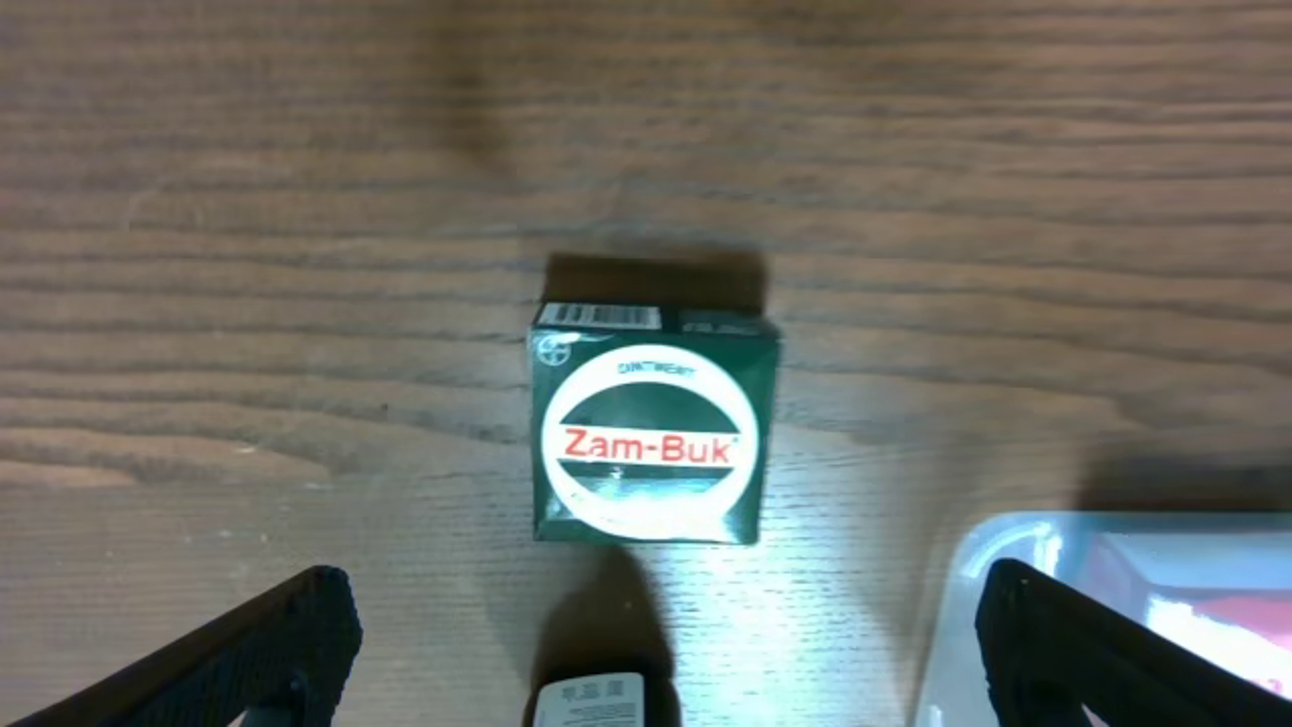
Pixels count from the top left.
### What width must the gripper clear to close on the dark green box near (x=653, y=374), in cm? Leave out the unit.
6.0

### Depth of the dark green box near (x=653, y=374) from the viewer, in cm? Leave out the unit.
16.3

